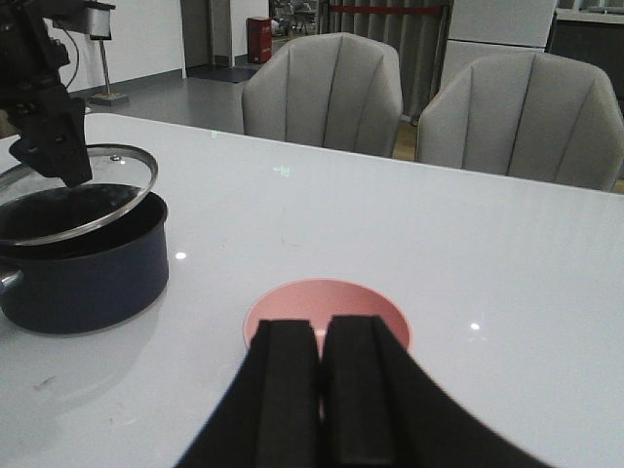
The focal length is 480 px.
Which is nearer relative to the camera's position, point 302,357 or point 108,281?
point 302,357

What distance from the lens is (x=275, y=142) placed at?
98.8 cm

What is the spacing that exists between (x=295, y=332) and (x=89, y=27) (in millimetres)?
391

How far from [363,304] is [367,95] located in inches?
40.71

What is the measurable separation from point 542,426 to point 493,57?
1.09 metres

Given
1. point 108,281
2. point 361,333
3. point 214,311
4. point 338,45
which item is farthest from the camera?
point 338,45

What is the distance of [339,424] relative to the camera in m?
0.08

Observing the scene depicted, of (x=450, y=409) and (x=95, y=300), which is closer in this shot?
(x=450, y=409)

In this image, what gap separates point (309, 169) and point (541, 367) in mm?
527

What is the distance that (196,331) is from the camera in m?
0.46

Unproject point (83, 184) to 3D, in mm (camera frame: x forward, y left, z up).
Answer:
(457, 213, 36)

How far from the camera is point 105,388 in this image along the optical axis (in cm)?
39.3

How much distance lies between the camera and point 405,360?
92 mm

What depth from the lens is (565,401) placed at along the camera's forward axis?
40.2 centimetres

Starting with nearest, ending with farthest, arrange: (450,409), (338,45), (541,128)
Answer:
1. (450,409)
2. (541,128)
3. (338,45)

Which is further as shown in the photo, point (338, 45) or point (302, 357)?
point (338, 45)

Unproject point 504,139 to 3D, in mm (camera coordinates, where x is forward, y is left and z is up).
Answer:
(1254, -507, 215)

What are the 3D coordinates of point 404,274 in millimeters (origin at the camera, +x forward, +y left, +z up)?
(564, -111, -61)

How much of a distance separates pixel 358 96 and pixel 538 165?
51.3 centimetres

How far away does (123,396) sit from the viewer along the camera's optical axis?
38.7 centimetres

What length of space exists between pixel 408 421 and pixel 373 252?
538mm

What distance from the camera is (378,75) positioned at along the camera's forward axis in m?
1.32

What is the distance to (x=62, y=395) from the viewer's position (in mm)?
385
